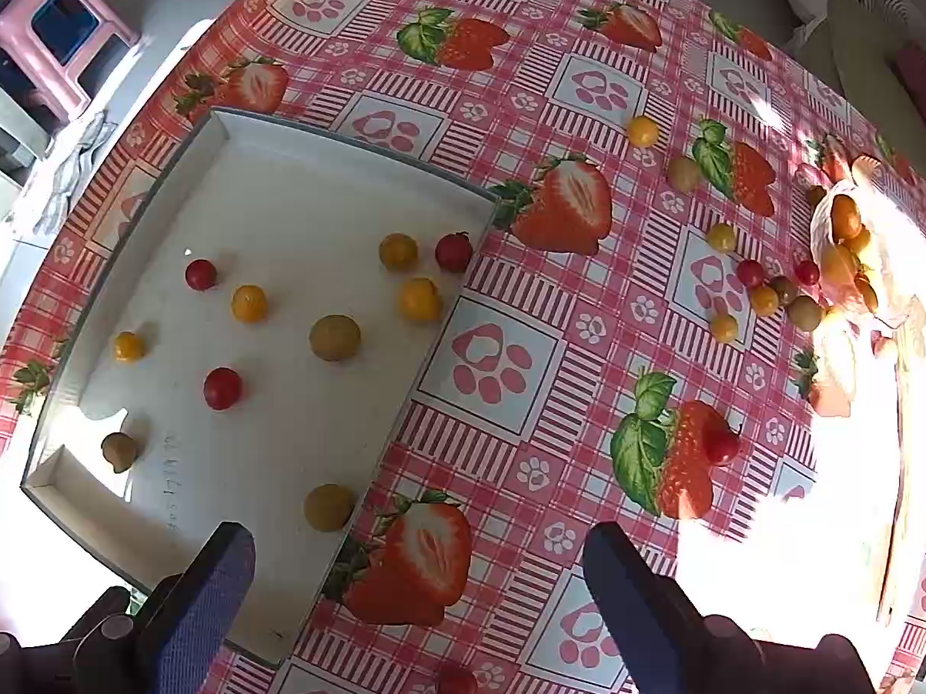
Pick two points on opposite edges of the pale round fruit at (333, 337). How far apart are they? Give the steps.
Physical size: about 2.8 cm
Endpoints: (309, 337), (361, 337)
Size in the image = 361 - 309 = 52 px
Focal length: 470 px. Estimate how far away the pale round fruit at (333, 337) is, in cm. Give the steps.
Distance from the camera = focal length * physical size / size in the image = 470 * 2.8 / 52 = 25.3 cm
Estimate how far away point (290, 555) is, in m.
0.250
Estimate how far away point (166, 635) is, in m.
0.070
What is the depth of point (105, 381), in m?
0.262
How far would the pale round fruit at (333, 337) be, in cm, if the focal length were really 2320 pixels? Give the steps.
Distance from the camera = focal length * physical size / size in the image = 2320 * 2.8 / 52 = 124.9 cm
